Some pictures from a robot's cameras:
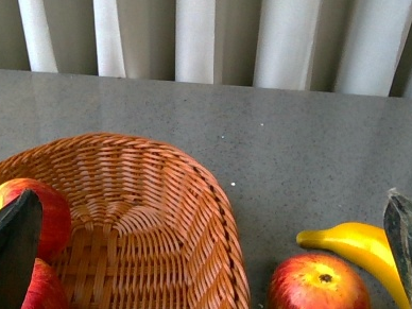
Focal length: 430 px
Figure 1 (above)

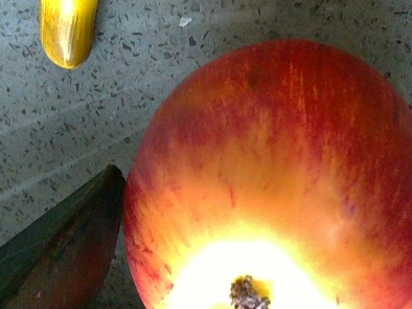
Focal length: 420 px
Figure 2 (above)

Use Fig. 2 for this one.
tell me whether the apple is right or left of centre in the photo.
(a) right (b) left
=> (a)
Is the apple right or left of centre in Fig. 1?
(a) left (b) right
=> (b)
